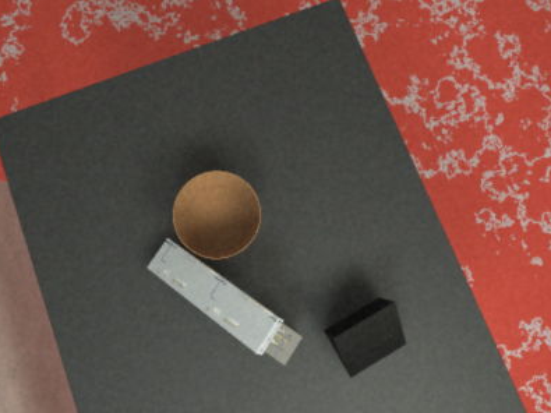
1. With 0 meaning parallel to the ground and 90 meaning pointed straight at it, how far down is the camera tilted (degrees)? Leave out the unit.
82
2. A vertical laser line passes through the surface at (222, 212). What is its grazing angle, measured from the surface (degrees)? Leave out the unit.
90
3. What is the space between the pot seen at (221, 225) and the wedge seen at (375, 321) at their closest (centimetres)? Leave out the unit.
20.0
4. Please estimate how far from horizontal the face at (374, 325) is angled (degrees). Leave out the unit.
46
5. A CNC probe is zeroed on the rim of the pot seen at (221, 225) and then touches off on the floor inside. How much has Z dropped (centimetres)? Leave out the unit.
7.8
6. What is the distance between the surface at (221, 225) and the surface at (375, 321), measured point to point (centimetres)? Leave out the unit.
31.2
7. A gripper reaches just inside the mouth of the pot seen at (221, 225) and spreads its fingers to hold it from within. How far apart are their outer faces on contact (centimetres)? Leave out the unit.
14.5
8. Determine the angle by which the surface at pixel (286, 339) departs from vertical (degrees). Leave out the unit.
89
